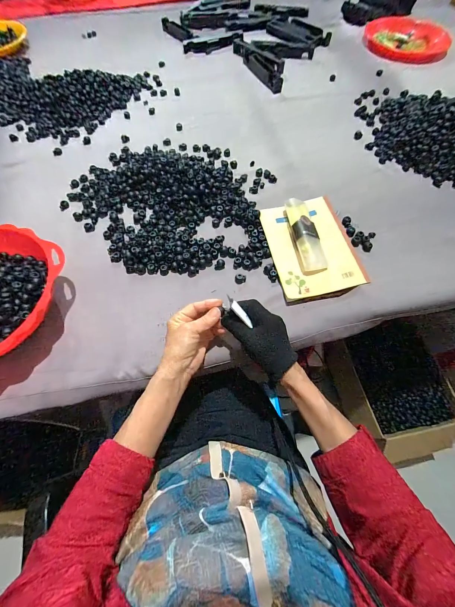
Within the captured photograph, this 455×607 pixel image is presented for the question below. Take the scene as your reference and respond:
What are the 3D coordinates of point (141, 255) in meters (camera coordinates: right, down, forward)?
(-0.156, -0.087, 0.464)

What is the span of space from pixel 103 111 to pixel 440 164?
33.08 inches

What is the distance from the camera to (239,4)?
0.978m

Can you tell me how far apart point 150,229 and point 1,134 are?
1.761 feet

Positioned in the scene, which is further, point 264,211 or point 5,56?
point 5,56

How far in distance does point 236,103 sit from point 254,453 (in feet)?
2.787

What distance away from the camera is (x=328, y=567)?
0.231 meters

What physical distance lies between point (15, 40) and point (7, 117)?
0.474 m

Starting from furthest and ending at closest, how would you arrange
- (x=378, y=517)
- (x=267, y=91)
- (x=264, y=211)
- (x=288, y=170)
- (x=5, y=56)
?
(x=5, y=56), (x=267, y=91), (x=288, y=170), (x=264, y=211), (x=378, y=517)

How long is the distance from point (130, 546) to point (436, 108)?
961mm

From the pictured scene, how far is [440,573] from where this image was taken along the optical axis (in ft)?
0.778

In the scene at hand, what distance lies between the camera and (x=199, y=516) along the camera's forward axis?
26.4 centimetres

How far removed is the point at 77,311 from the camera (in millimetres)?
434

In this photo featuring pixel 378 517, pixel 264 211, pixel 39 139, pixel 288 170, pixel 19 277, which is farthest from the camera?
pixel 39 139

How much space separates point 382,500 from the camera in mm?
283

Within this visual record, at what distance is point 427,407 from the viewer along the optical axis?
2.284 feet

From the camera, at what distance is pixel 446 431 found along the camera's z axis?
67.5 cm

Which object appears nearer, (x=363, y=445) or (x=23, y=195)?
(x=363, y=445)

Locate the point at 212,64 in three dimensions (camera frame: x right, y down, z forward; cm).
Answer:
(-4.9, -75.4, 80.9)

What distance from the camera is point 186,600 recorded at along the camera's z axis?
19.6 cm

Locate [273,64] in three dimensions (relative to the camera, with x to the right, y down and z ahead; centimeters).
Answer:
(13.8, -72.0, 77.3)

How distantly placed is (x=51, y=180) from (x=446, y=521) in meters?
1.873

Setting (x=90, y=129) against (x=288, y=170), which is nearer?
(x=288, y=170)
